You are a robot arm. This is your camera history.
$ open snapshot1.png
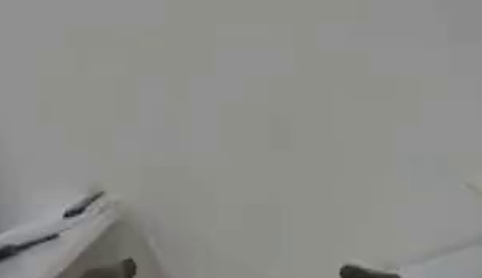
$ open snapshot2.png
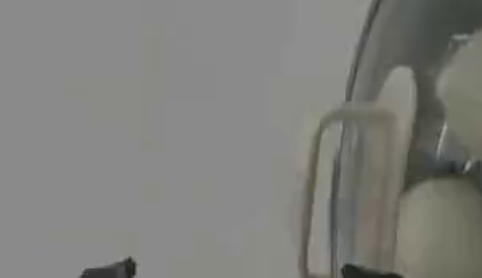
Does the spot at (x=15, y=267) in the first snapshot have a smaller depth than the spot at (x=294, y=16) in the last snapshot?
no
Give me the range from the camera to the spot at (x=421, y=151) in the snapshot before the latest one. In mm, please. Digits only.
702
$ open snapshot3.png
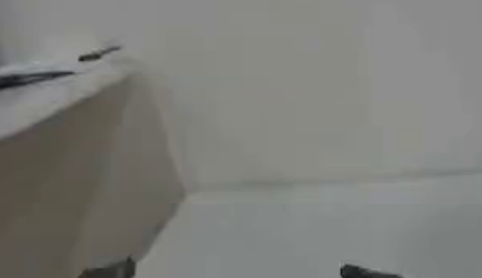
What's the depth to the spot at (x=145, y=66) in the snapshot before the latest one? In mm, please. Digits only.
526
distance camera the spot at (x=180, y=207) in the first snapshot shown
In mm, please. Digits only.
783
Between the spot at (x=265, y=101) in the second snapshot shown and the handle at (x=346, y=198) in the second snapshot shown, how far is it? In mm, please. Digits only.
198
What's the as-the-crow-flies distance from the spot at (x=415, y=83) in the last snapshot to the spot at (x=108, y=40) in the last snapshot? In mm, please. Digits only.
447
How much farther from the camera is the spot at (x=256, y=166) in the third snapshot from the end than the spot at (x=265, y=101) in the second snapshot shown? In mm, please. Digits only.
205
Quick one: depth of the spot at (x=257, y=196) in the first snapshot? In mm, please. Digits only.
757
